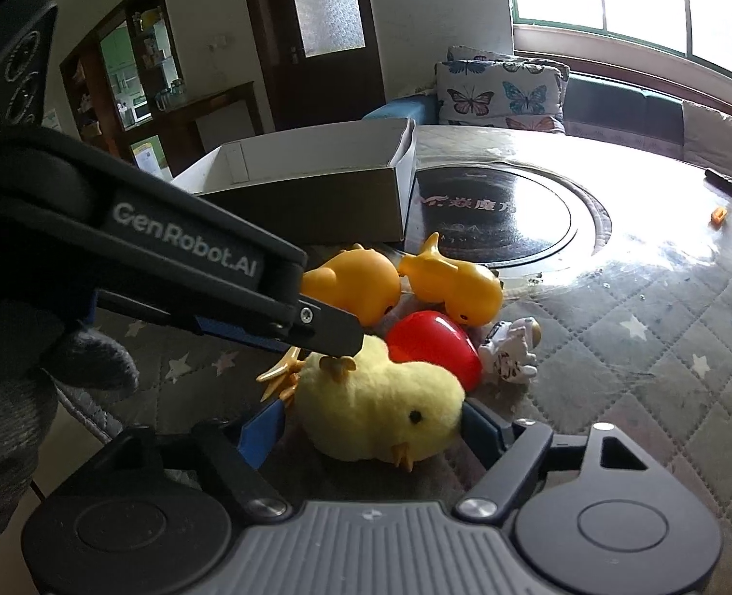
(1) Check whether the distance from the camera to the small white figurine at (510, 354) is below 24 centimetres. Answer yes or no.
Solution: Yes
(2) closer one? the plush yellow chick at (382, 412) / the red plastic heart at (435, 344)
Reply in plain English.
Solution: The plush yellow chick is in front.
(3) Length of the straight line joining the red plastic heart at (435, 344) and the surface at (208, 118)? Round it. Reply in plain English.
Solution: That's roughly 290 centimetres.
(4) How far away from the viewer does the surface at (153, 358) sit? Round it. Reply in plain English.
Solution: Roughly 24 centimetres.
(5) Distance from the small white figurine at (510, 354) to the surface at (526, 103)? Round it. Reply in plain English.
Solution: I get 160 centimetres.
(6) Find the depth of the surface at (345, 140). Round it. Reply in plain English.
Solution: I'd estimate 43 centimetres.
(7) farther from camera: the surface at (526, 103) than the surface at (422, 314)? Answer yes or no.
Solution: Yes
